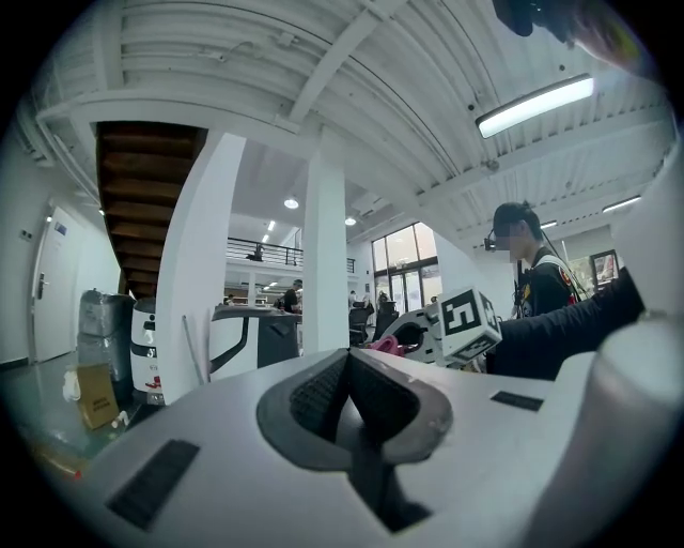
Question: Depth reading at point 448,321?
Answer: 19.1 cm

Question: How far off is point 319,157 from point 481,168?
Answer: 152.9 cm

Question: Please tell me the depth of point 319,157 as seen from the camera.
Answer: 111.0 cm

Question: From the viewpoint of this shot, is point 314,124 under 300 cm away? True or false?
Answer: true

Question: How far is point 383,145 to point 267,338?
Answer: 205.5 cm

Question: Where along the depth axis is point 267,338, counting from the camera?
Answer: 106.9 cm

Question: Figure out whether point 383,145 or point 424,339 is nearer the camera.
Answer: point 424,339

Question: Say the depth of point 481,168.
Answer: 114.2 cm

